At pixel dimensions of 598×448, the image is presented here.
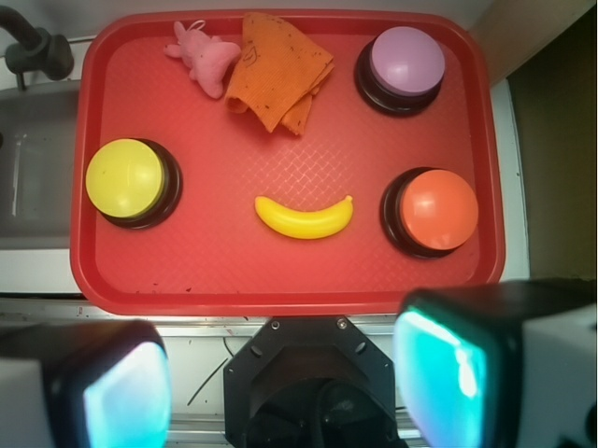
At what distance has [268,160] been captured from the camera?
300mm

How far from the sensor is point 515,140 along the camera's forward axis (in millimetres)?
309

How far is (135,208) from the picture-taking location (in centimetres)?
26.4

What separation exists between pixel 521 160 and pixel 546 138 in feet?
0.12

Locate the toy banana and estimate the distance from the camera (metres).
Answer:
(306, 217), 0.274 metres

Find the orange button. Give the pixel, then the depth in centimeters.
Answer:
[438,210], 25.8 centimeters

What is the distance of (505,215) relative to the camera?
304 mm

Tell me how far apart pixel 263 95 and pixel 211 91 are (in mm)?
64

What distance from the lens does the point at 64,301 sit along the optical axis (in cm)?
29.2

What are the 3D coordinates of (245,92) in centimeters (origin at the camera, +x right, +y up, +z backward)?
(-3.3, 11.6, -26.1)

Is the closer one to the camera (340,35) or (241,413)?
(241,413)

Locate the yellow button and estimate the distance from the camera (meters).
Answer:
[127, 180], 0.262 meters

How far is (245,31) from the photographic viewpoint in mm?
282

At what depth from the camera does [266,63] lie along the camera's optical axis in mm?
271

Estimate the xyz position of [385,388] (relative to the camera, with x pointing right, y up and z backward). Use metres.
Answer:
(0.088, -0.140, -0.262)

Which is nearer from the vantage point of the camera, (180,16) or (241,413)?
(241,413)

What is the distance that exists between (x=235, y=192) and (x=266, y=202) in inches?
1.50

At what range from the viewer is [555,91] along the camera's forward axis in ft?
0.84

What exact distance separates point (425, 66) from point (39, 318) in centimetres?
44.9

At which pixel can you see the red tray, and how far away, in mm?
(280, 293), 289 mm
